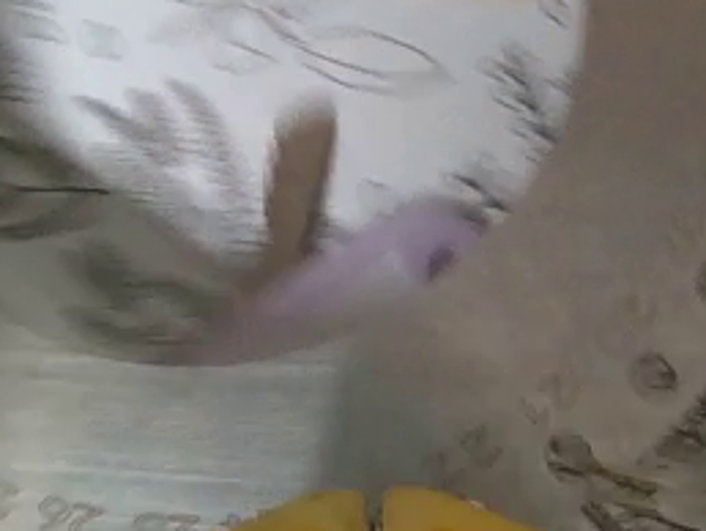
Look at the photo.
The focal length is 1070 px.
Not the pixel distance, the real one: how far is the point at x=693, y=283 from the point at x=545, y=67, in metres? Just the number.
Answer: 0.044
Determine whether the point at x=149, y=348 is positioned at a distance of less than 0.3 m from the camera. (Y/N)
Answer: Y
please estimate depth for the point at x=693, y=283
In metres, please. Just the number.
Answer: 0.117
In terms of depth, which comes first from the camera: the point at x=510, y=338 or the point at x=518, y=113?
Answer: point at x=510, y=338
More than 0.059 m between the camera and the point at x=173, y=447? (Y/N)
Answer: Y
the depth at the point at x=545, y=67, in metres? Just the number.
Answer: 0.148
